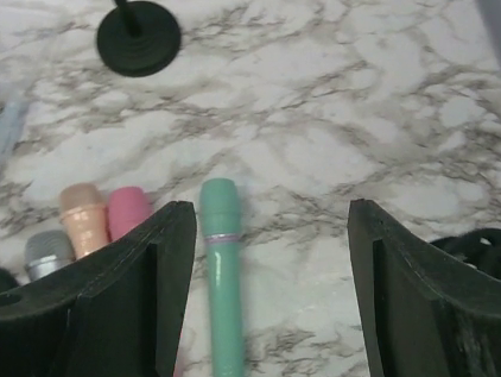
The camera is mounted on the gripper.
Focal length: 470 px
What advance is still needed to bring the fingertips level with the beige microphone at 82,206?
Still 19 centimetres.
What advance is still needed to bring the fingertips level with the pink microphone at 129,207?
Still 19 centimetres.
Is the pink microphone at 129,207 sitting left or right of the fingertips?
I'm going with left.
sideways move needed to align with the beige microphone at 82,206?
That's 21 centimetres to the left.
